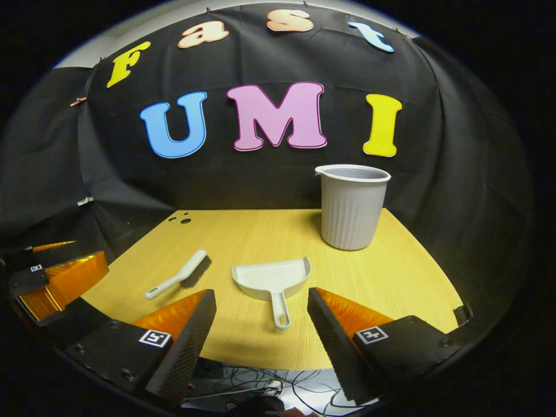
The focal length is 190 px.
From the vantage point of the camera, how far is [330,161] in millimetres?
566

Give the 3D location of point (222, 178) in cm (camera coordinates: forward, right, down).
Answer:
(61.7, -19.1, -12.2)

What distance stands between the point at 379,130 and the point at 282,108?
1.053ft

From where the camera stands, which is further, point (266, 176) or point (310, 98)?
point (266, 176)

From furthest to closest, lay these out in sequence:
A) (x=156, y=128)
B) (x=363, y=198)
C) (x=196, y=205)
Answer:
(x=196, y=205)
(x=156, y=128)
(x=363, y=198)

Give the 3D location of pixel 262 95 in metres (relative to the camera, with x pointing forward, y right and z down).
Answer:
(0.447, -0.036, -0.375)

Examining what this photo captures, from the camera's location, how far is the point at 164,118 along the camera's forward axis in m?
0.48

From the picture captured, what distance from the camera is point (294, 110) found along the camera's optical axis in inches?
18.55

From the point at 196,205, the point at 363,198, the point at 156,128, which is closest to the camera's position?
the point at 363,198

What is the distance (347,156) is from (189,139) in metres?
0.52

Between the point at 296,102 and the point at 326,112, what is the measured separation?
0.318 ft

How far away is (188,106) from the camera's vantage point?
46.1 cm

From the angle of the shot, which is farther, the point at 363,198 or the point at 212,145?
the point at 212,145

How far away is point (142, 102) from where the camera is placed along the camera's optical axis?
1.415ft

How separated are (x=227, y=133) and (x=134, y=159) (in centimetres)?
42.3

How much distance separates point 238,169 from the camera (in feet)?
1.97

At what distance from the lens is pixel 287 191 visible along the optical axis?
0.64 meters

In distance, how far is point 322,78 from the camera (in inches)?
16.24

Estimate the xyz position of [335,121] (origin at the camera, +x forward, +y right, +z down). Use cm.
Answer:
(49.2, 18.3, -30.2)

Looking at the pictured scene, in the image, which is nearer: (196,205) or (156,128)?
(156,128)

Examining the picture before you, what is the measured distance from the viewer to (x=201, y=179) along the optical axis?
62.1cm

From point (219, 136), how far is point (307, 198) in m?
0.39

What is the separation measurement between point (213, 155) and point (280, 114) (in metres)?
0.27
